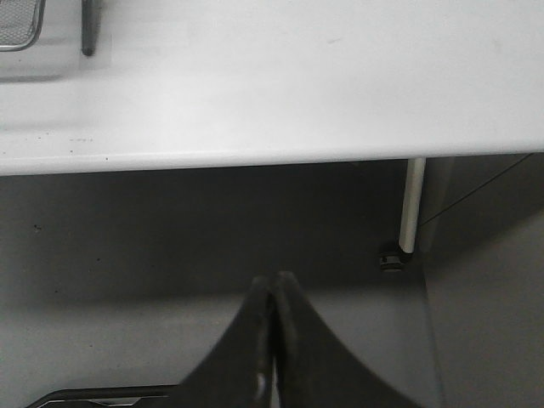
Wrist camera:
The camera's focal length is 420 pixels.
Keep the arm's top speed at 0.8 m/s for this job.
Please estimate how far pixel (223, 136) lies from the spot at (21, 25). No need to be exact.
roughly 199 mm
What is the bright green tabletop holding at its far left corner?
The tabletop is white, not bright green, and a metal mesh item is partly visible at its upper left.
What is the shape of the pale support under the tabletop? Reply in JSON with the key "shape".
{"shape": "long, thin and straight"}
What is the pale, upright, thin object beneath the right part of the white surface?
It looks like a leg supporting the white table.
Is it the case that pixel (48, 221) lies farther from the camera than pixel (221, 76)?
yep
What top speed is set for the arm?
The arm's top speed is set to 0.8 m/s.
